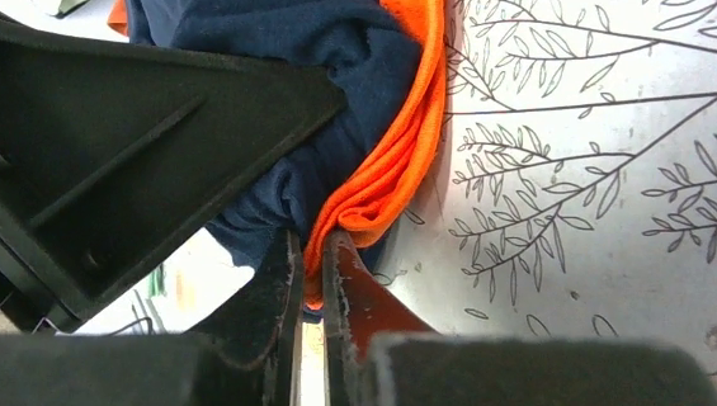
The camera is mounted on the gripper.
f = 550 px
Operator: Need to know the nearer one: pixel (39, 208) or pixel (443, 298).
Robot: Pixel (39, 208)
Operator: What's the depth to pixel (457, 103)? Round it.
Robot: 14 cm
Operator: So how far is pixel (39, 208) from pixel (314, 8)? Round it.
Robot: 8 cm
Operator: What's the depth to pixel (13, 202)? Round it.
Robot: 11 cm
